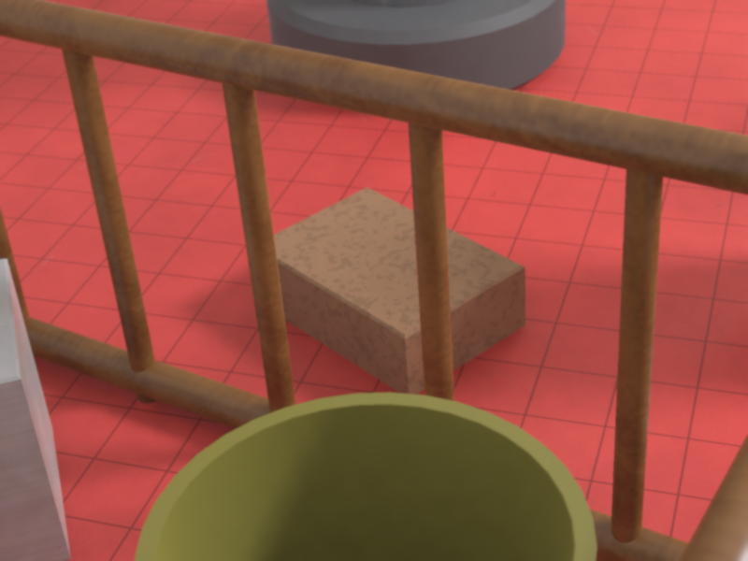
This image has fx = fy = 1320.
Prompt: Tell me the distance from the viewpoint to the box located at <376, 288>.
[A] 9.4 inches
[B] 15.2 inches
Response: B

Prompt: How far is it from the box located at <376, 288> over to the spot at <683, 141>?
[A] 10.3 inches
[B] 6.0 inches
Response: B

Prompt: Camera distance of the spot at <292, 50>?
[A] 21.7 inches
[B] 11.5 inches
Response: B

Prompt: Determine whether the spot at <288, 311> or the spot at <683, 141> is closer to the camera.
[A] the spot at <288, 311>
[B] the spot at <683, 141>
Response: B

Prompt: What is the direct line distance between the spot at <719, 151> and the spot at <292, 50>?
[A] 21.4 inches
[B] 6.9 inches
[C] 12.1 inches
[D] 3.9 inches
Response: D

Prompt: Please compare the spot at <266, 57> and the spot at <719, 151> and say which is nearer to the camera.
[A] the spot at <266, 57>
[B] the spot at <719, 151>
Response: B

